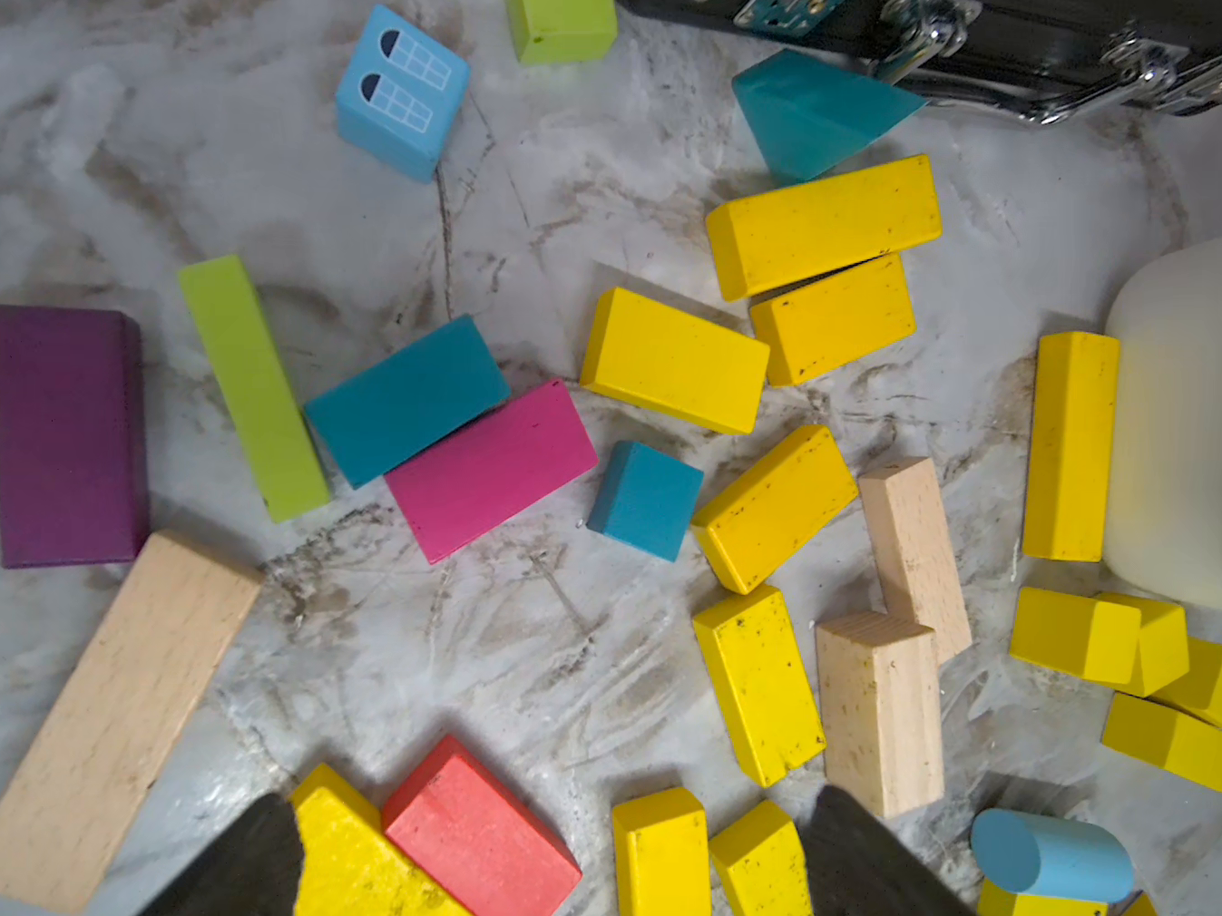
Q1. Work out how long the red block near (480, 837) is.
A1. 6.2 cm.

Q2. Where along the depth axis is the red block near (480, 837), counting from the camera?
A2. 18.4 cm.

